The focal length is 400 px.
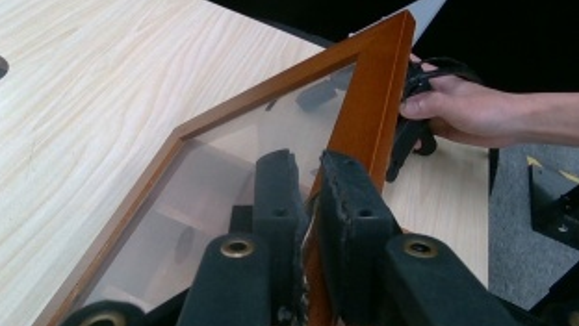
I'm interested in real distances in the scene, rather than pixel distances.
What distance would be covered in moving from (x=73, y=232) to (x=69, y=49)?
22.2 cm

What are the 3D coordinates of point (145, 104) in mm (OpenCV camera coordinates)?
(-145, -59, 397)

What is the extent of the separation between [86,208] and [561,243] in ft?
5.34

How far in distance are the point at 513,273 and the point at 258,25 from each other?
122.5cm

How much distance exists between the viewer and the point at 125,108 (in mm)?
387

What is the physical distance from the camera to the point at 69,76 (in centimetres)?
39.4

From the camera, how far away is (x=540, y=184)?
63.95 inches

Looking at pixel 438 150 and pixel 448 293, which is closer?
pixel 448 293

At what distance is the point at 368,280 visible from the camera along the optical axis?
0.262 ft

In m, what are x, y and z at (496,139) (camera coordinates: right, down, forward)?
(0.192, -0.022, 0.386)

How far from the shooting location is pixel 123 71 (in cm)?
41.6

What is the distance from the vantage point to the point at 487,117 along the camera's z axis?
353 millimetres

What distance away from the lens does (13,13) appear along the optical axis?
1.403 ft

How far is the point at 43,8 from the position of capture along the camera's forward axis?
44.6 centimetres

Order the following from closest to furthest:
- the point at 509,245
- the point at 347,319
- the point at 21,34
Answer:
1. the point at 347,319
2. the point at 21,34
3. the point at 509,245

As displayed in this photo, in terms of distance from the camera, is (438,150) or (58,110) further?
(438,150)

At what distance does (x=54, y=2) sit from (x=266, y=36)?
0.26 m

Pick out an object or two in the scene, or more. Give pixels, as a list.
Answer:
- glass lid (245, 160)
